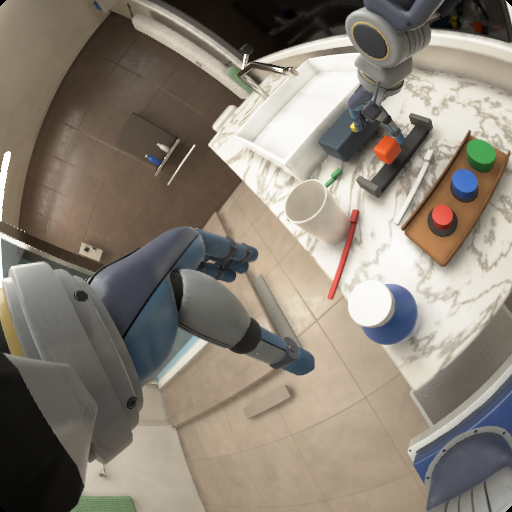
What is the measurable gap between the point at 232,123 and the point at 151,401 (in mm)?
3039

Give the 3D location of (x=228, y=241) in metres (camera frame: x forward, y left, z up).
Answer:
(0.148, 0.019, 0.010)

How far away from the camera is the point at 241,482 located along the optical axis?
3.686 feet

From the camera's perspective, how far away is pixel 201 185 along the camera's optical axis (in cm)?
250.6

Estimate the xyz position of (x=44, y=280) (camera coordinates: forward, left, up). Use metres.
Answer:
(0.033, 0.050, -0.006)

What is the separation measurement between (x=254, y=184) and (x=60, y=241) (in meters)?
2.972

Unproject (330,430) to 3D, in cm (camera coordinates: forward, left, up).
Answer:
(95.8, -45.5, -106.5)

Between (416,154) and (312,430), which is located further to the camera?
(312,430)

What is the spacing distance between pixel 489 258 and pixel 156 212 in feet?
9.385

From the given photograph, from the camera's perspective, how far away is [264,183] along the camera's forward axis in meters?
0.682

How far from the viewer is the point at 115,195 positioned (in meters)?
2.120

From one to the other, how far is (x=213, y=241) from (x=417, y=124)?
507 mm

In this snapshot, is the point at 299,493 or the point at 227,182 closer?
the point at 299,493

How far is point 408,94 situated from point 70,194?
3.025 m

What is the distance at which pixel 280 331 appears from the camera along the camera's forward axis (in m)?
1.487

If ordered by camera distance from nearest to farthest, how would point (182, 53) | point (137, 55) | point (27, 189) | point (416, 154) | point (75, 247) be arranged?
point (416, 154)
point (182, 53)
point (137, 55)
point (27, 189)
point (75, 247)

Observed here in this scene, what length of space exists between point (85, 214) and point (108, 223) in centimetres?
34.3

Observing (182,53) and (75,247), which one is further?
(75,247)

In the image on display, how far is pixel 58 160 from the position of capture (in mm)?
1526

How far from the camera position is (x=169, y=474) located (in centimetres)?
134.4

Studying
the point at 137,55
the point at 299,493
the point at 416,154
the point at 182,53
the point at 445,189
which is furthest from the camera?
the point at 137,55

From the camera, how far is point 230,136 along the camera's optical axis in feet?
3.581

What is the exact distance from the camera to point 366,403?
2.955 feet
